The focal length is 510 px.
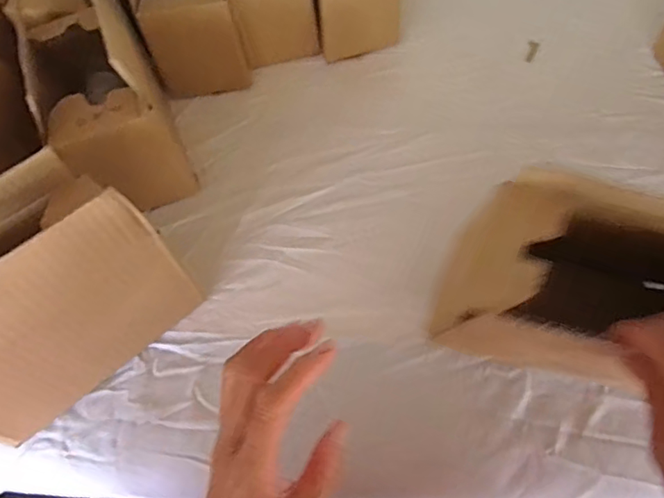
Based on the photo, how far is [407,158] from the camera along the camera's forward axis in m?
0.54

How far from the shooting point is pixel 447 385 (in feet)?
1.34

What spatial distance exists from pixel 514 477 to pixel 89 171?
0.43 metres

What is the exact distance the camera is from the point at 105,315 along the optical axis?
38.1 cm

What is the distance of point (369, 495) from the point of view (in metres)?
0.39

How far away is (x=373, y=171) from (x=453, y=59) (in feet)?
0.68

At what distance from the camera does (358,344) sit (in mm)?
430

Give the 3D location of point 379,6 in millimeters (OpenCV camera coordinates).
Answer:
(57, -285, 579)

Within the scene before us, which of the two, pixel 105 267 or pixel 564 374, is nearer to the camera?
pixel 105 267

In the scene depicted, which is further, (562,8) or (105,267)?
(562,8)

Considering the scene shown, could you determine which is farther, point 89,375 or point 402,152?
point 402,152

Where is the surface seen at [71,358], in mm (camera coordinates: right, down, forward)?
(-190, 79, 392)

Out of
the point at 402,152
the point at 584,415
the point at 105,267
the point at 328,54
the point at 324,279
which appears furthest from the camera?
the point at 328,54

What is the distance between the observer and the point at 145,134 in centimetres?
46.5

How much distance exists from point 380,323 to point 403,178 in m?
0.16

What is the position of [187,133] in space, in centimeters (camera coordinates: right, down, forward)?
(-16.3, -13.3, 58.4)

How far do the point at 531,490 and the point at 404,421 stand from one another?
10.6cm

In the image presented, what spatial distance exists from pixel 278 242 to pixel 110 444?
0.21m

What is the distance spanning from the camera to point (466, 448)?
39.4 centimetres

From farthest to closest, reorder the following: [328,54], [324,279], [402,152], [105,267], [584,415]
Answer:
1. [328,54]
2. [402,152]
3. [324,279]
4. [584,415]
5. [105,267]

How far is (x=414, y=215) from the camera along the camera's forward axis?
19.43 inches

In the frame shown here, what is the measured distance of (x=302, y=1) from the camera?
595 mm

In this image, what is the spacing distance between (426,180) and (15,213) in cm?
35.7
